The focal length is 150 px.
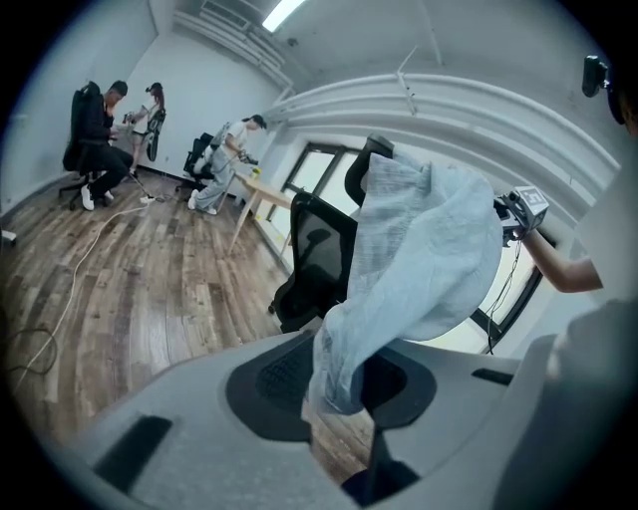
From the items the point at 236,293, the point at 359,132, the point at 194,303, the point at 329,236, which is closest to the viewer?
the point at 329,236

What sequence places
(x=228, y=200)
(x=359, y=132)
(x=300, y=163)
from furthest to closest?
1. (x=228, y=200)
2. (x=300, y=163)
3. (x=359, y=132)

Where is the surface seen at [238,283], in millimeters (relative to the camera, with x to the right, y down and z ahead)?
(-707, 235, 1148)

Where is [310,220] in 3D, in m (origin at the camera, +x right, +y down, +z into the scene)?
(-0.031, -0.082, 0.347)

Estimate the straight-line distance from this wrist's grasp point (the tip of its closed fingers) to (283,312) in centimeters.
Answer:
60.7

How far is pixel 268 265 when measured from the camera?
64.81 inches

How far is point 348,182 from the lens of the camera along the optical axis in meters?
0.316

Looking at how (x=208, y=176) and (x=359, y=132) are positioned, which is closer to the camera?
(x=359, y=132)

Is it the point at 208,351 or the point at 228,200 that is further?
the point at 228,200

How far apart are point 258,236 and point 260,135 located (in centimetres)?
211.4

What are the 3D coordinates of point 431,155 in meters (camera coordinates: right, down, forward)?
(0.915, -0.850, 0.984)

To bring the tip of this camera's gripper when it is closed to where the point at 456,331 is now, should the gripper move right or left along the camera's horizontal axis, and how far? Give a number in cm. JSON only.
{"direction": "right", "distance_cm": 108.8}

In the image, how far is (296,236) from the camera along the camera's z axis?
415mm

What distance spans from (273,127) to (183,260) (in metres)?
2.988

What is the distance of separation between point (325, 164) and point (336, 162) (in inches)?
9.52

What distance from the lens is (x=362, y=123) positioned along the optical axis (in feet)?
4.510

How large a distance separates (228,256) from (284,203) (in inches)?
30.35

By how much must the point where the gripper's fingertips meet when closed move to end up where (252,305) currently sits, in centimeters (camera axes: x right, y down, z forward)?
(-54.4, 32.5, 93.6)

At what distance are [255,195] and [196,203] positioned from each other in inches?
46.48

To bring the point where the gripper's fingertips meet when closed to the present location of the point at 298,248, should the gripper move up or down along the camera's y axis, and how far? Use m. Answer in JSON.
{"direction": "up", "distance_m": 0.073}

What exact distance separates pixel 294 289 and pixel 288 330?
0.652 feet

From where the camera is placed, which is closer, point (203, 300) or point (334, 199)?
point (203, 300)

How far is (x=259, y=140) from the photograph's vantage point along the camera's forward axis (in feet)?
7.960

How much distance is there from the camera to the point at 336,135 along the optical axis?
164.2cm

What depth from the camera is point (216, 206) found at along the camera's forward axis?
2.004 meters

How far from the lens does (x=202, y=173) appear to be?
5.321 feet

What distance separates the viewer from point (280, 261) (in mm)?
1875
